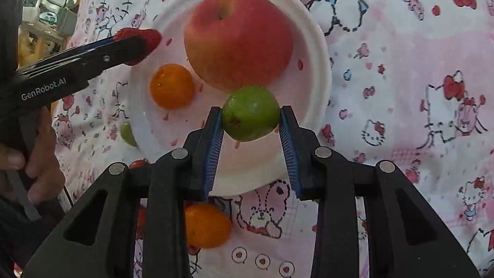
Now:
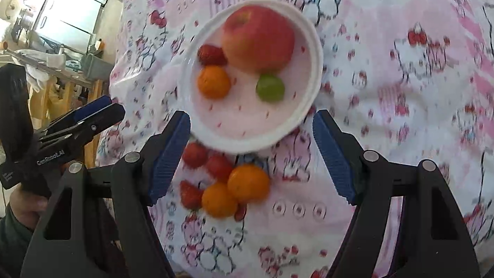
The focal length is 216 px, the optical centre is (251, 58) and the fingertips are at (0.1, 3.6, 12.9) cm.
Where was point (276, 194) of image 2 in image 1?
[237, 239]
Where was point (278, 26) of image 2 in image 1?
[271, 24]
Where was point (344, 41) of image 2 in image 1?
[362, 69]
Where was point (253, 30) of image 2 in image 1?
[234, 24]
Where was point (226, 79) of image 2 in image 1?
[188, 83]
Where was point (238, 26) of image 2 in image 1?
[215, 13]
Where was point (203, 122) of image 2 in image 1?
[154, 135]
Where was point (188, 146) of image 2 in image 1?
[135, 163]
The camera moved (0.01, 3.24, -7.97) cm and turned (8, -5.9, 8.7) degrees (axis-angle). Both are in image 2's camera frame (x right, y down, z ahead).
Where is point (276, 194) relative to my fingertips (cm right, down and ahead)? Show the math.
Same point in image 1: (237, 239)
Lens distortion: too large to triangulate
Depth by eye ≈ 19.2 cm
Right of the camera ≈ 2.7 cm
Down from the camera ≈ 14.2 cm
From the fingertips = (right, down, depth) - fingertips = (2.7, 14.2, 19.2) - (0.1, 3.6, 12.9) = (2.6, 10.6, 6.3) cm
Between the fingers? no
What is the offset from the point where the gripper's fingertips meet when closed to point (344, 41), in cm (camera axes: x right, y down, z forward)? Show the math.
Same point in image 1: (362, 69)
Lens distortion: noticeable, but triangulation still works here
Corrected for the turn = (362, 69) rotated by (-8, 5.9, -8.7) degrees = (396, 81)
Disparity in x = 396 - 344 = 52 px
Pixels from centre = 396 - 251 = 145 px
Depth = (focal length * move right - pixels from centre * move ahead) / disparity = (216 * 0.01 - 145 * (-7.97)) / 52 = (2.16 - (-1155.65)) / 52 = 1157.81 / 52 = 22.3 cm
Right of the camera ≈ 10.4 cm
Down from the camera ≈ -1.9 cm
From the fingertips = (right, down, depth) - fingertips = (10.4, -1.9, 22.3) - (0.1, 3.6, 12.9) = (10.3, -5.5, 9.4) cm
Between the fingers? no
